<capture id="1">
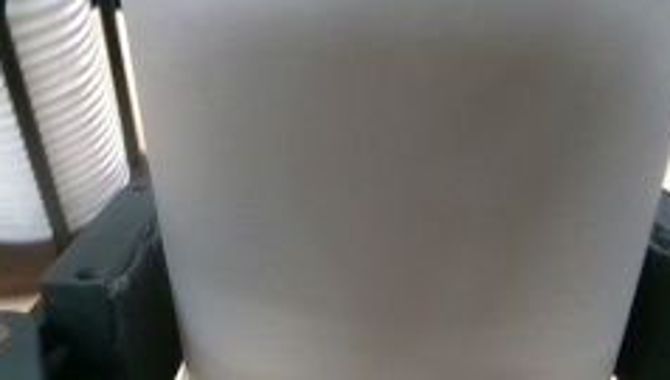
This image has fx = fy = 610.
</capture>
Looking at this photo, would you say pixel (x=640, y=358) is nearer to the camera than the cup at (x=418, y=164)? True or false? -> False.
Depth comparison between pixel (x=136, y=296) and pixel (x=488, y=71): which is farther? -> pixel (x=136, y=296)
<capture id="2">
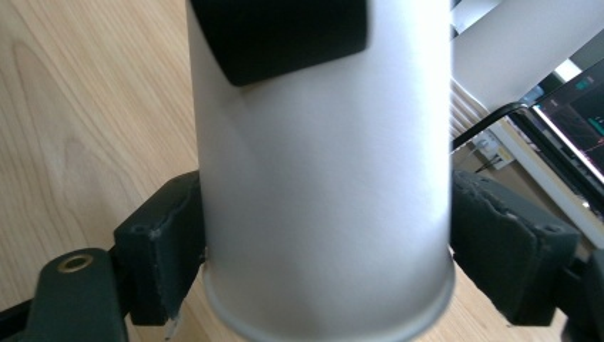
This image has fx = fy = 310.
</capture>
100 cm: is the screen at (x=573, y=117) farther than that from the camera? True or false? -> True.
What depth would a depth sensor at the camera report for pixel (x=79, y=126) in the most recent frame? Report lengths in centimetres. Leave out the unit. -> 13
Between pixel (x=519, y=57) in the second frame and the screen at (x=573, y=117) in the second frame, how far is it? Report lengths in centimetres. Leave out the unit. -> 173
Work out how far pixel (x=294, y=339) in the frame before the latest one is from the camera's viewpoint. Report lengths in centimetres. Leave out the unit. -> 6
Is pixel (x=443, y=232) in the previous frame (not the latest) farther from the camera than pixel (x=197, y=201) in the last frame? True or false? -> False.
